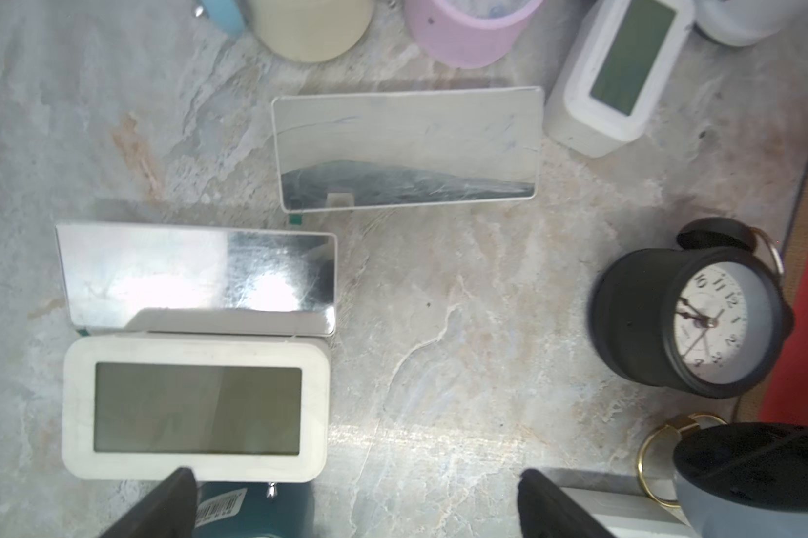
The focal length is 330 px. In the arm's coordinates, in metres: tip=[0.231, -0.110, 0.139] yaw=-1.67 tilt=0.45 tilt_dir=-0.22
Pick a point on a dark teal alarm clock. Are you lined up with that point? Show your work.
Dark teal alarm clock: pixel (251, 537)
Where the gripper would land: (353, 371)
Gap right in the picture ≈ -0.054 m
Gap up in the picture ≈ -0.067 m
Picture right, in the arm's axes = (cos(yaw), sin(yaw)) = (cos(-1.67), sin(-1.67)) = (-0.099, -0.995)
Picture up, in the arm's axes = (-sin(yaw), cos(yaw)) = (0.995, -0.099)
Move = gap right × picture right + gap up × picture up = -0.054 × (-0.099, -0.995) + (-0.067) × (0.995, -0.099) = (-0.061, 0.060) m
Target = tip + move = (0.231, -0.110) + (-0.061, 0.060) = (0.170, -0.050) m
Distance to move = √((-0.061)² + 0.060²) = 0.086 m
Lined up (within 0.02 m)? 0.086 ≥ 0.02, so no
